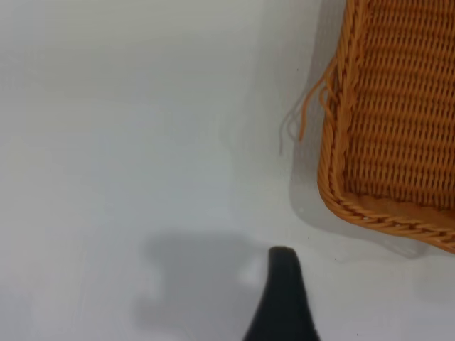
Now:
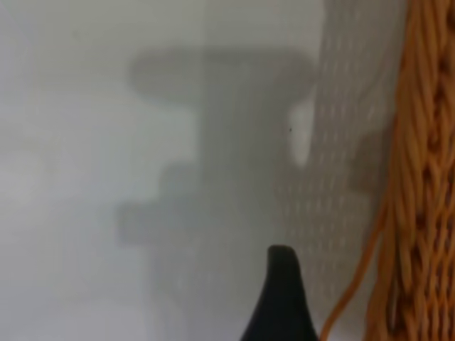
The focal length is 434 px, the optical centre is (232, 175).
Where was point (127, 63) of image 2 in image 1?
[235, 33]
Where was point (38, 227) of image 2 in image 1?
[176, 102]
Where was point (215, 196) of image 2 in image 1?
[268, 99]
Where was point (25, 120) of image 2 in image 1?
[181, 52]
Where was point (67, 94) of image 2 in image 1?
[204, 43]
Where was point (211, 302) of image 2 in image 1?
[258, 153]
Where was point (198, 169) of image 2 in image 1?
[261, 85]
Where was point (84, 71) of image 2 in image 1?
[214, 34]
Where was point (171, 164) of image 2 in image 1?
[248, 81]
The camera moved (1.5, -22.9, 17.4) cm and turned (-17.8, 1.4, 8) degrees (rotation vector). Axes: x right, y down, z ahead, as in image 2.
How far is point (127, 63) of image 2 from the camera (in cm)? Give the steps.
In image 1: (235, 33)
Lens distortion: small
With the camera's turn undone = (235, 33) rotated by (17.8, -1.4, -8) degrees = (190, -137)
Parallax in y = -137 - 63 = -200 px
Pixels from centre = -137 - 175 = -312 px
Depth = (focal length * move down - pixels from centre * move ahead) / parallax = (434 * (-22.9) - (-312) * 17.4) / (-200) = (-9938.6 - (-5428.8)) / (-200) = -4509.8 / (-200) = 22.5 cm
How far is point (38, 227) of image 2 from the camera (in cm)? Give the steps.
In image 1: (176, 102)
Lens distortion: small
With the camera's turn undone = (176, 102) rotated by (17.8, -1.4, -8) degrees = (138, -39)
Parallax in y = -39 - 227 = -266 px
Pixels from centre = -39 - 175 = -214 px
Depth = (focal length * move down - pixels from centre * move ahead) / parallax = (434 * (-22.9) - (-214) * 17.4) / (-266) = (-9938.6 - (-3723.6)) / (-266) = -6215 / (-266) = 23.4 cm
